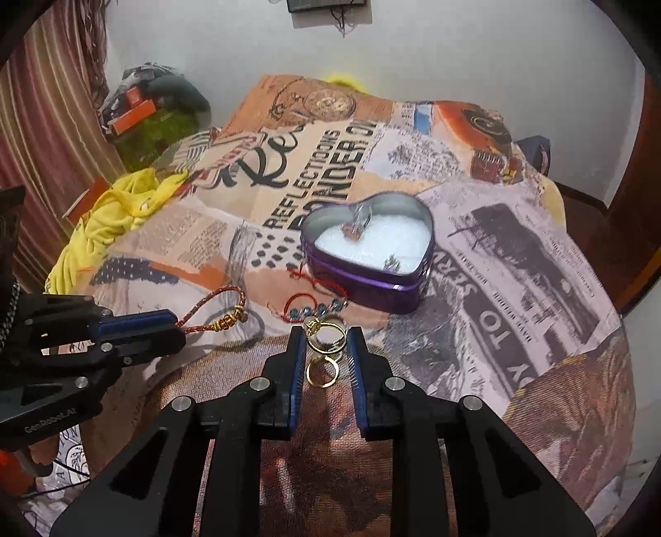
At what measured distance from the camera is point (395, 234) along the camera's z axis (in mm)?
179

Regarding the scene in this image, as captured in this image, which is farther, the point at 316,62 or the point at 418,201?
the point at 316,62

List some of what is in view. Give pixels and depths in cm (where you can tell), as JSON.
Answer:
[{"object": "purple heart-shaped tin", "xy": [364, 284], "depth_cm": 15.2}, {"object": "striped curtain", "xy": [45, 136]}, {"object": "printed bedspread", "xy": [516, 269], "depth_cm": 16.6}]

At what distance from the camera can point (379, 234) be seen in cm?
18.1

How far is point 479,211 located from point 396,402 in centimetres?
22.7

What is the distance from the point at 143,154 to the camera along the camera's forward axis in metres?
1.186

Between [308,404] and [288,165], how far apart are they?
290 mm

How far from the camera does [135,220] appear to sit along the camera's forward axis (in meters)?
0.480

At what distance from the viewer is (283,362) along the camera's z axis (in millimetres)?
91

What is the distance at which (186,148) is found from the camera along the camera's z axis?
3.008ft

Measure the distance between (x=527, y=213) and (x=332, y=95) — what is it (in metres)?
0.542

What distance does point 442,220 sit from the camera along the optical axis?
0.711ft

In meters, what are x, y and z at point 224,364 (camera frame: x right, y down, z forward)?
(-0.061, 0.057, 0.145)

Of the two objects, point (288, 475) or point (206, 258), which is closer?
point (288, 475)

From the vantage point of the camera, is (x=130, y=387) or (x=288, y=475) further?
(x=130, y=387)

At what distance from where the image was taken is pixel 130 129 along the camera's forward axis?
1.011 meters

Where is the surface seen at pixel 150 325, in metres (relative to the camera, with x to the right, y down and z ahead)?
(-0.098, 0.030, 0.120)

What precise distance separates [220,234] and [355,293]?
138 mm
